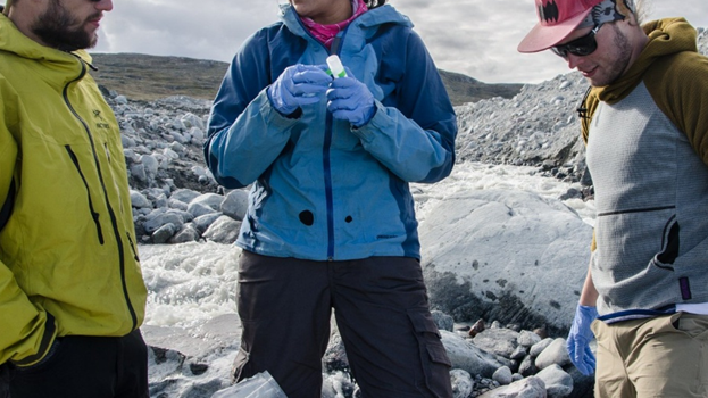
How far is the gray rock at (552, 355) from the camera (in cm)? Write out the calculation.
Edges: (534, 361), (571, 361)
Physical span ≈ 24.3 cm
Span in the image = 571 - 534 = 37 px
Focal length ≈ 780 px
Distance = focal length * physical span / span in the image = 780 * 24.3 / 37 = 512.3 cm
